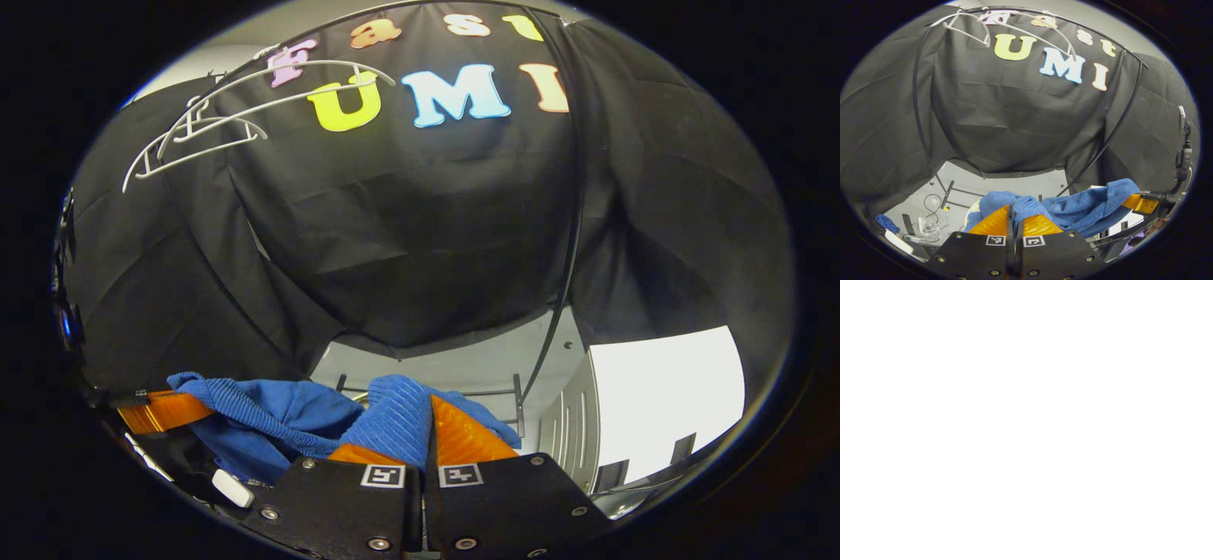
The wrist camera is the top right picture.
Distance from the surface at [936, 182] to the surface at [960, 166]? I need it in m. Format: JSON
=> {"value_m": 0.335}
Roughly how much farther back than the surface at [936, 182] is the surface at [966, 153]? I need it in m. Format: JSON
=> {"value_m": 0.279}
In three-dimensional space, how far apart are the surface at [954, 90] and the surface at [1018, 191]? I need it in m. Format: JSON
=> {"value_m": 1.163}
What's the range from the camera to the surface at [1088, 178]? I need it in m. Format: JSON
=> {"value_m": 1.223}
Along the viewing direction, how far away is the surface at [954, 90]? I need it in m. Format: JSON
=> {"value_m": 0.806}
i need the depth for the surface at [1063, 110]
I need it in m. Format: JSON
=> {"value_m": 0.986}
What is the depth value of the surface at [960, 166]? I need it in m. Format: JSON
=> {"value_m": 1.118}
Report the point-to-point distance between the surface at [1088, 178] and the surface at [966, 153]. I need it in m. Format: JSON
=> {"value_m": 1.366}
